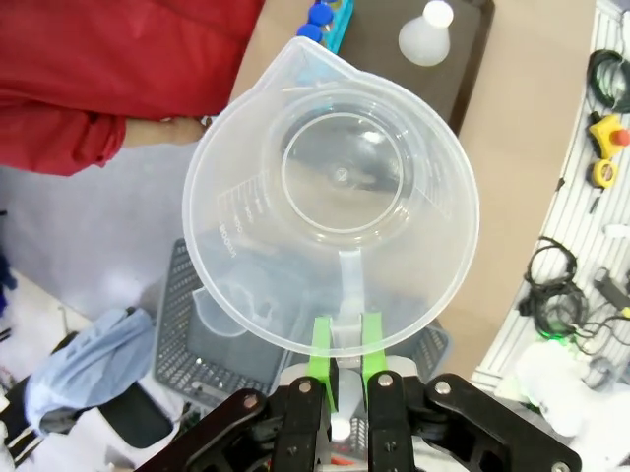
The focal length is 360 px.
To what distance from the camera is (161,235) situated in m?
1.669

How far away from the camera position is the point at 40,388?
1059mm

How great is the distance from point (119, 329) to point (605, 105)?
1.877 m

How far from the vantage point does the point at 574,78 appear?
1.583 ft

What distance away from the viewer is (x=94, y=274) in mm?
1786

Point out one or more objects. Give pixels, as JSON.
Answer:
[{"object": "clear measuring jug", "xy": [330, 206]}]

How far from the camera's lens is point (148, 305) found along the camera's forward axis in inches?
69.63

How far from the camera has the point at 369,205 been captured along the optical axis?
0.190 metres

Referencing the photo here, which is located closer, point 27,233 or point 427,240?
point 427,240

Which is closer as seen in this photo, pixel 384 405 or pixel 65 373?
pixel 384 405

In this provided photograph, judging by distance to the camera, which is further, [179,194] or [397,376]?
[179,194]

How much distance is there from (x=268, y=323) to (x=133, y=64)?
49.7cm

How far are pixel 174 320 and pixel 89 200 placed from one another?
5.008 feet

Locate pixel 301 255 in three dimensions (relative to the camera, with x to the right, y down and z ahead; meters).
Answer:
(-0.008, 0.007, 0.175)

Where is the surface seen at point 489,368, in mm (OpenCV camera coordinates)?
(420, 310, 769)

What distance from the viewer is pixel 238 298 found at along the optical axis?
0.125 metres

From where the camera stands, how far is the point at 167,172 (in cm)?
159.7

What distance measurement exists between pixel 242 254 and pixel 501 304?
23.46 inches
